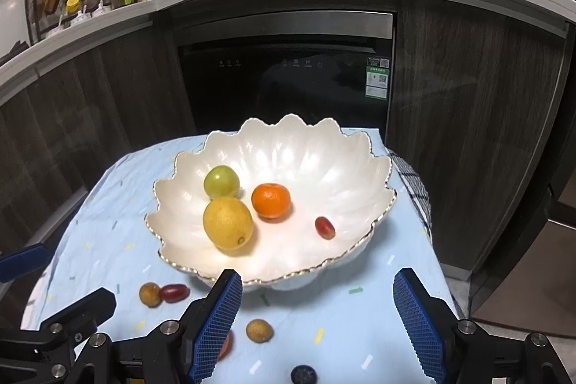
Suppose a depth sensor read the green fruit at (x=221, y=182) as exactly as far away as the dark blueberry, and the reading for the dark blueberry was accurate. Was the reading for the green fruit at (x=221, y=182) too low or too high?
=> too low
Stretching a string straight from the camera to each, which of the dark blueberry or the green fruit at (x=221, y=182) needs less string?
=> the dark blueberry
Reading the picture downward from its upper edge, which comes last, the green fruit at (x=221, y=182) or the small oblong red fruit at (x=170, y=293)?
=> the small oblong red fruit
If image x increased to the left instead, would the x of the small oblong red fruit at (x=170, y=293) minus the x of the dark blueberry be negative or positive?
=> positive
Which direction, right or left, should a viewer glance to move from the small oblong red fruit at (x=170, y=293) over to the dark blueberry in this picture?
=> right
